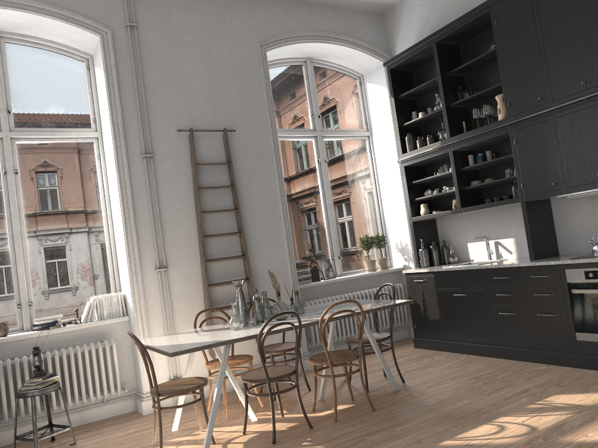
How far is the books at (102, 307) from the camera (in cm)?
520.3
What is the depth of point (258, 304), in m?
4.444
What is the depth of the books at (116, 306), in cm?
529.5
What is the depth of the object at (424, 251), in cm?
635.8
